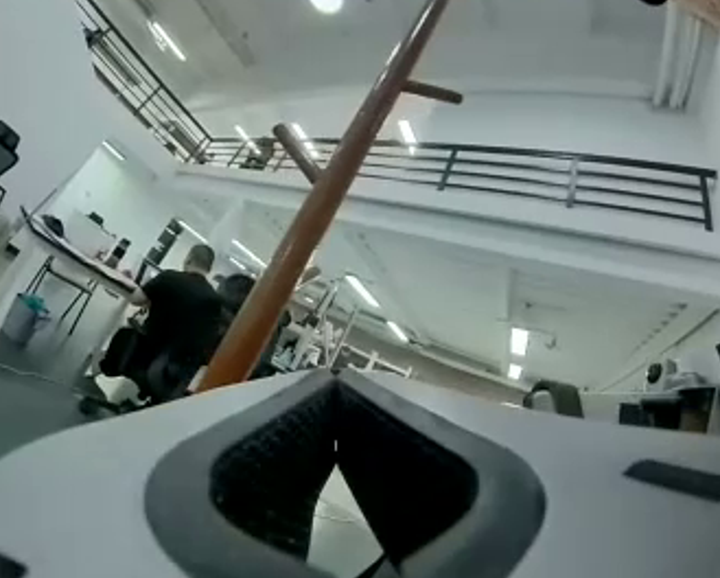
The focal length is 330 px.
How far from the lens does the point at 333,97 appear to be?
15.775 ft

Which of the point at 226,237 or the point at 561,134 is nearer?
the point at 561,134

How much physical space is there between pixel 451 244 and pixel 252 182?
2.90 metres

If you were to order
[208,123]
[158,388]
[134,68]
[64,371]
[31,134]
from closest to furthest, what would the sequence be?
[158,388]
[64,371]
[31,134]
[134,68]
[208,123]

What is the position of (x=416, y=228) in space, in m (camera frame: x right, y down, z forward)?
(0.590, -0.605, 3.338)

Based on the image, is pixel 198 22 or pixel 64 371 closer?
pixel 64 371

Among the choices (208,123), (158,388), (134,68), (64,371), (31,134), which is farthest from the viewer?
(208,123)

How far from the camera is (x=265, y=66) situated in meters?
5.43

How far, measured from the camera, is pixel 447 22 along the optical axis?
377.0 centimetres

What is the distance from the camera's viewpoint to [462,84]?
3.94 metres

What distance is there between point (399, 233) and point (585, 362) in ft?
12.39

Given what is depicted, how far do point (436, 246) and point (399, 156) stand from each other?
1.22m

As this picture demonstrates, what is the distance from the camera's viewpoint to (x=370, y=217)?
358.8 cm

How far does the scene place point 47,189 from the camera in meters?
2.73

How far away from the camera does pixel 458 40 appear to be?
4.05 meters

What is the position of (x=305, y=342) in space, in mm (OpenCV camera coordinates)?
(-568, 575, 3511)

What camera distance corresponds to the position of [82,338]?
2.59 m

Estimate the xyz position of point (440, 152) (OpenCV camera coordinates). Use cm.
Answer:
(101.7, -163.2, 374.0)

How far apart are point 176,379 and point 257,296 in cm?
175.6

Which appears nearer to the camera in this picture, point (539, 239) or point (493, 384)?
point (539, 239)

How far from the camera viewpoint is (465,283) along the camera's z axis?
4.13 meters

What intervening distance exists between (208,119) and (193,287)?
5691 mm

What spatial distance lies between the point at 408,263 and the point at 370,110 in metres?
4.00
